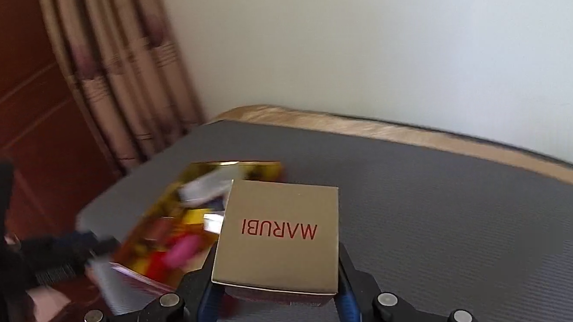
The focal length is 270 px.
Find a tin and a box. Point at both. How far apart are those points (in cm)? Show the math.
Tin: pixel (142, 232), depth ≈ 36.3 cm
Box: pixel (278, 237), depth ≈ 9.9 cm
Offset across the image ≈ 21.7 cm
Depth offset = 36.3 - 9.9 = 26.4 cm
Distance = sqrt(offset across the image^2 + depth offset^2) = sqrt(21.7^2 + 26.4^2) = 34.2 cm
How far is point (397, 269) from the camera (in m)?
0.265
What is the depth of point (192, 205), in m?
0.393
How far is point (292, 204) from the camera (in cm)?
10.6
